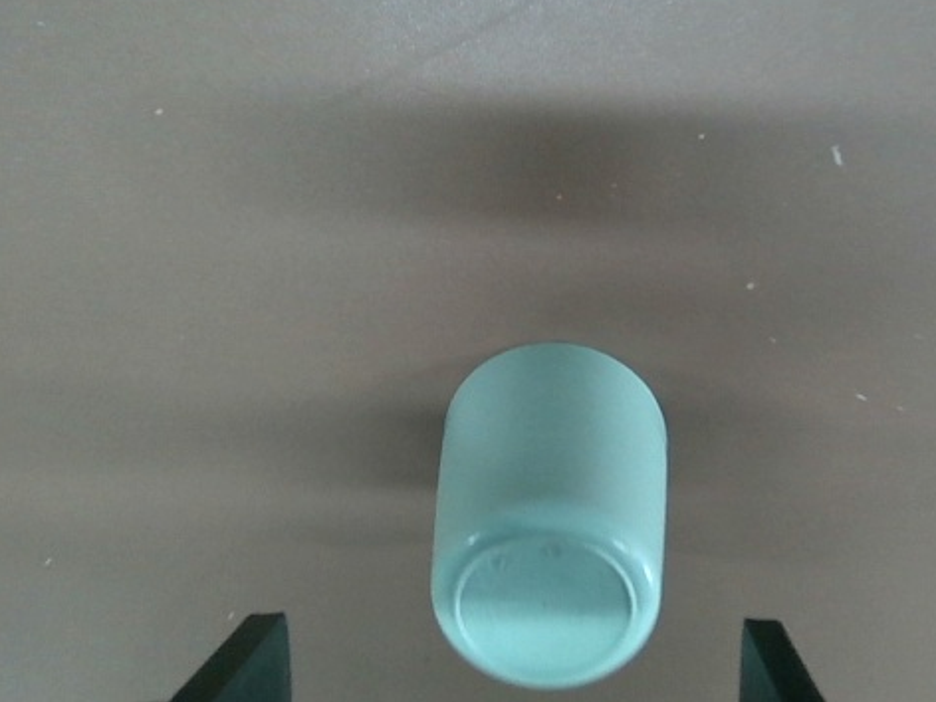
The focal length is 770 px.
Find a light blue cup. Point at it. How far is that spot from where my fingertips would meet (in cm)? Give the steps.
Where the fingertips would meet: at (523, 637), depth ≈ 16.4 cm
Light blue cup: at (550, 534), depth ≈ 17.5 cm
Forward = object depth - fingertip depth = 17.5 - 16.4 = 1.1 cm
Right of the fingertips ≈ 0.5 cm
Down from the fingertips ≈ -2.0 cm
Total distance = √(forward² + right² + down²) = √(1.1² + 0.5² + (-2.0)²) = 2.3 cm
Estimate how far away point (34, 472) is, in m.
0.266
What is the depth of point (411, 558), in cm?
27.9
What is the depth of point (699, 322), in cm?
24.4
